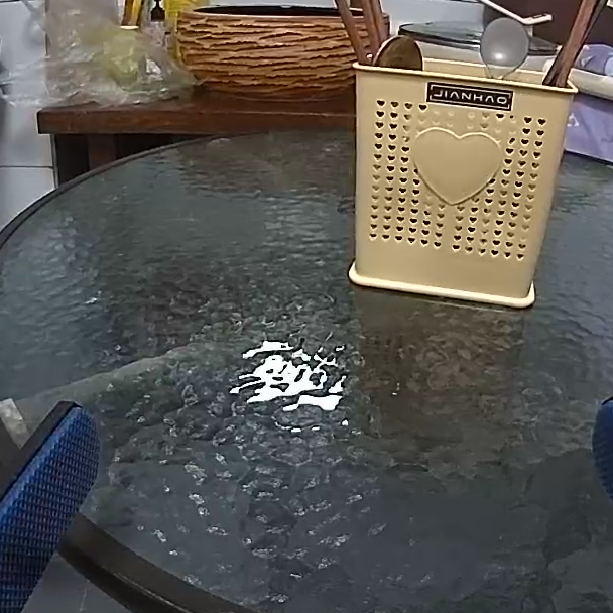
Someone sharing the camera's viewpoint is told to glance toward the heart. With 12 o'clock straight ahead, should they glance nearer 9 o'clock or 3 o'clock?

3 o'clock

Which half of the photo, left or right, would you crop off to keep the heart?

Left

